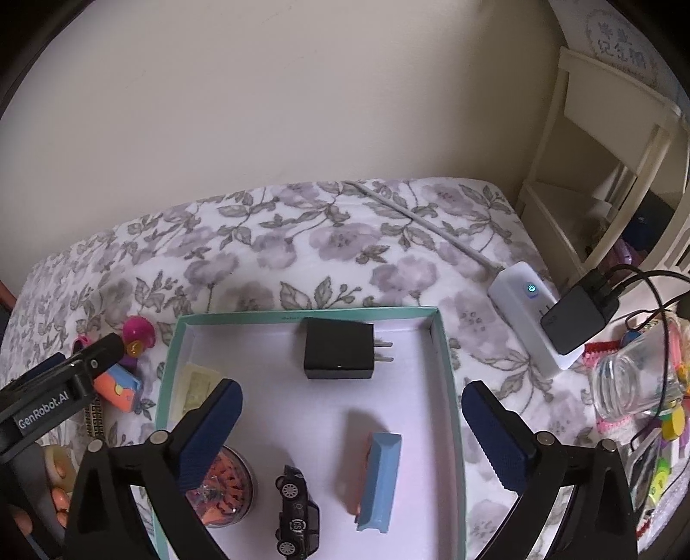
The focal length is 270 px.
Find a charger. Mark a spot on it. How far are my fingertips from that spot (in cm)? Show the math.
Where the fingertips would meet: pixel (352, 376), depth ≈ 12.9 cm
Charger: pixel (339, 349), depth ≈ 19.2 cm
Ahead = object depth − fingertip depth = 19.2 − 12.9 = 6.3 cm
Right of the fingertips ≈ -0.9 cm
Down from the fingertips ≈ -0.3 cm
Straight-line distance = √(ahead² + right² + down²) = √(6.3² + (-0.9)² + (-0.3)²) = 6.4 cm
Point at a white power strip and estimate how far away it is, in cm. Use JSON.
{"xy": [518, 292], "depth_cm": 21.4}
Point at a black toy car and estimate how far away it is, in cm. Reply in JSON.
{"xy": [305, 526], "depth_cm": 12.3}
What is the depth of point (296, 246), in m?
0.287
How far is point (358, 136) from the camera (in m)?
0.328
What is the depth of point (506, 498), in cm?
14.3
